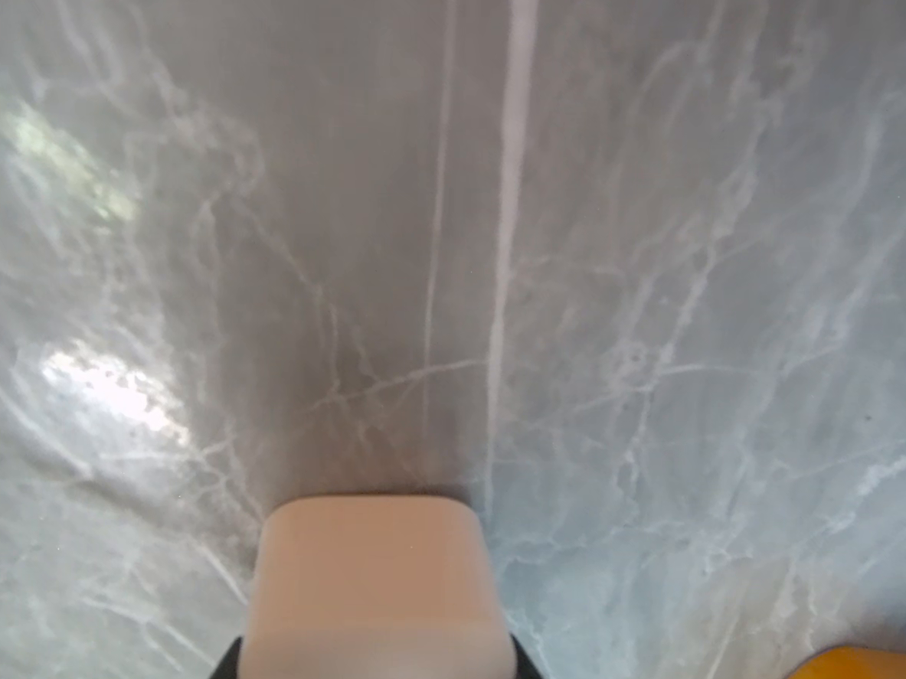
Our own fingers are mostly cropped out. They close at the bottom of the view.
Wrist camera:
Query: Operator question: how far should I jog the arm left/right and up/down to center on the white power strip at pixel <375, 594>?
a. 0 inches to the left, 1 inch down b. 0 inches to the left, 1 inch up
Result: b.
